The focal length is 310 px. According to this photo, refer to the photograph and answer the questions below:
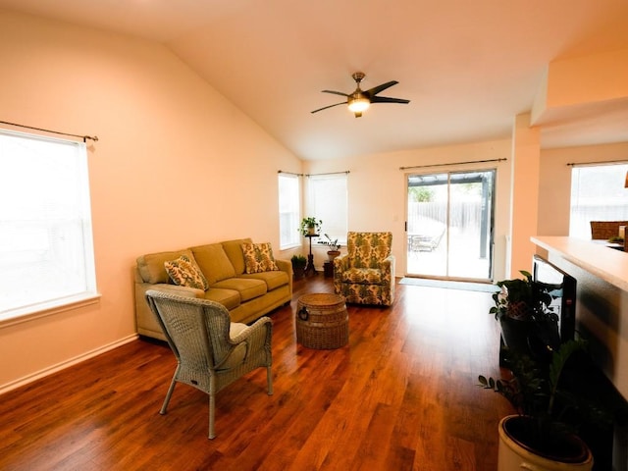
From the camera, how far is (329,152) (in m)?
6.04

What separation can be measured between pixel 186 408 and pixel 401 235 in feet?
15.0

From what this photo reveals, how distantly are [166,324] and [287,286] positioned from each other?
2.38 metres

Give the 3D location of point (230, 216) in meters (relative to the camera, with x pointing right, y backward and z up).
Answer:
(-1.23, -4.59, 0.28)

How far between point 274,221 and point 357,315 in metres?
2.45

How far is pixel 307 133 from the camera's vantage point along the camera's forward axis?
5336mm

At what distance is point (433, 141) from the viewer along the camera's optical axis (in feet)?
17.2

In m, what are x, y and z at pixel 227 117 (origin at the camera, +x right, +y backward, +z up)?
(-1.25, -4.52, 1.71)

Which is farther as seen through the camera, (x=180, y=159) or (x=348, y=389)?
(x=180, y=159)

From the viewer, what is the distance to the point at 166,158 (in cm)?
363

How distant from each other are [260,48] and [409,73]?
5.48ft

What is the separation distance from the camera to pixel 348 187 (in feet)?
20.3

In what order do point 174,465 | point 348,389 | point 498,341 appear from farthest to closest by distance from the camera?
point 498,341
point 348,389
point 174,465

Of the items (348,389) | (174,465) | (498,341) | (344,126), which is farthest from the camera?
(344,126)

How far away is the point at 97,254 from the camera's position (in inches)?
117

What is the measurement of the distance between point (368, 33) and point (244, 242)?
291cm

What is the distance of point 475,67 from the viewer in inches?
129

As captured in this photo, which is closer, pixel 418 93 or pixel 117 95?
pixel 117 95

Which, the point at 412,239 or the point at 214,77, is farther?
the point at 412,239

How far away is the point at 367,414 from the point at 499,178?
4466mm

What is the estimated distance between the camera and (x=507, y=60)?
311 centimetres

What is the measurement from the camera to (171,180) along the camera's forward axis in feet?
12.1

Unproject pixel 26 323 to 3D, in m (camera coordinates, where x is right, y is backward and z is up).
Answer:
(-2.29, -2.49, -0.70)
